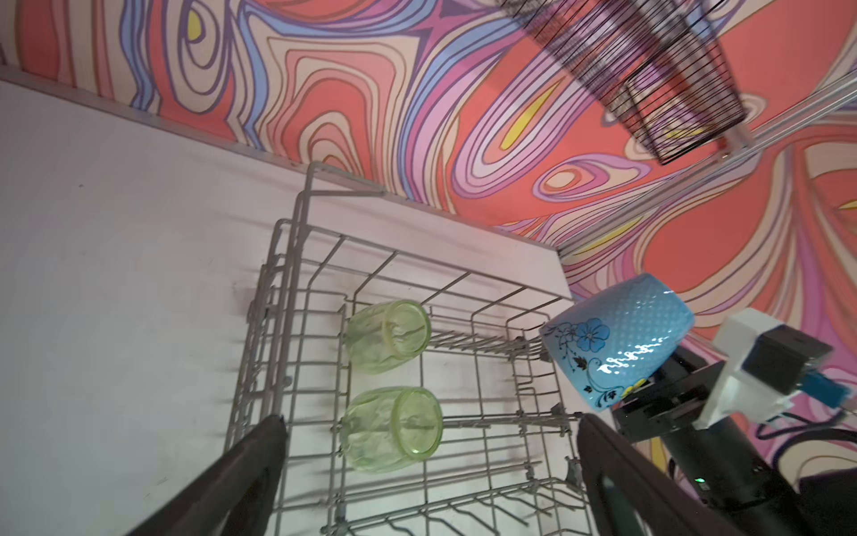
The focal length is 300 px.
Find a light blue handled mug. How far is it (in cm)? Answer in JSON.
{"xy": [611, 339], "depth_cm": 24.0}
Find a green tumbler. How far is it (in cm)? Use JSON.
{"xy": [391, 430], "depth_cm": 28.1}
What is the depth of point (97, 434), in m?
0.269
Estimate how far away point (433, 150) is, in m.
0.566
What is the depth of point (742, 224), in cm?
63.1
